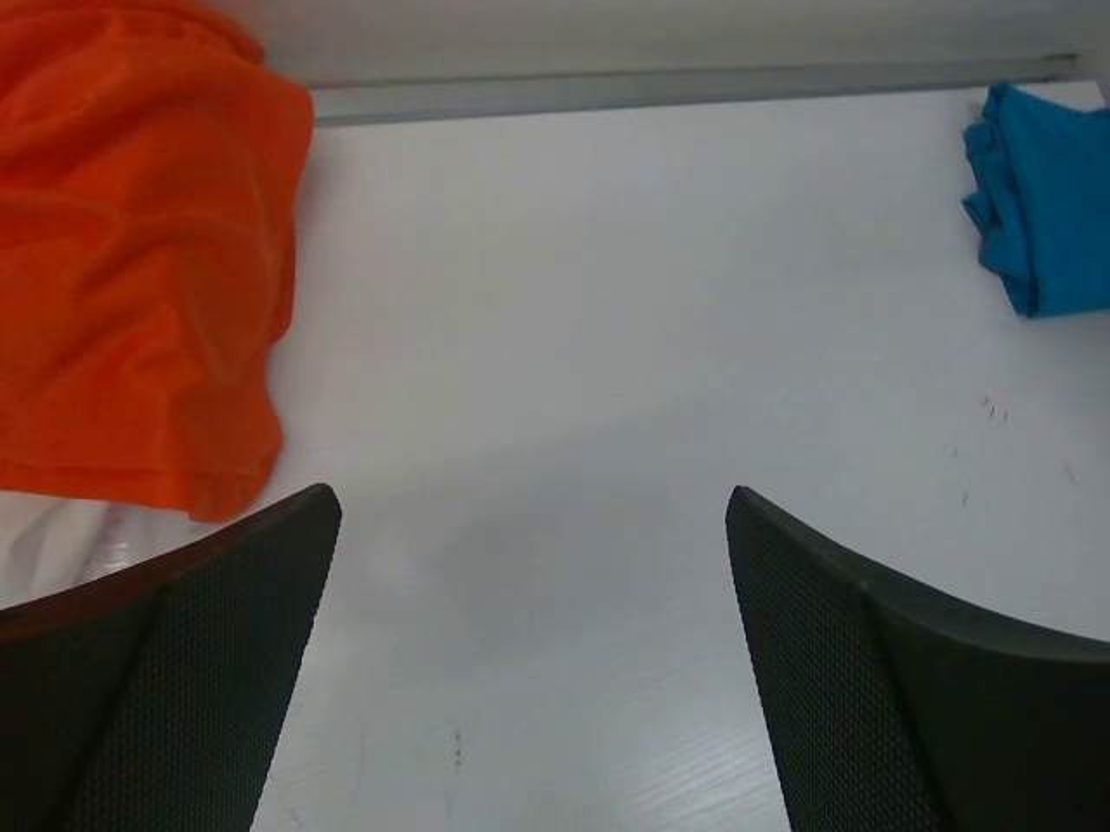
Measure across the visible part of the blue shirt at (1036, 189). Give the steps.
True size ~ 20.0 cm
Edges: (1036, 97), (1036, 316)
Apparent size = 316 - 97 = 219 px
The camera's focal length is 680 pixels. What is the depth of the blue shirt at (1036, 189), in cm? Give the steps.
Depth = focal length * true size / apparent size = 680 * 20.0 / 219 = 62.1 cm
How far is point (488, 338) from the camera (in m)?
0.447
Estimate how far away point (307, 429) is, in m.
0.404
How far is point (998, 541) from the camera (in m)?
0.539
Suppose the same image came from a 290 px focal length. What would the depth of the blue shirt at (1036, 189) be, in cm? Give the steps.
Depth = focal length * true size / apparent size = 290 * 20.0 / 219 = 26.5 cm
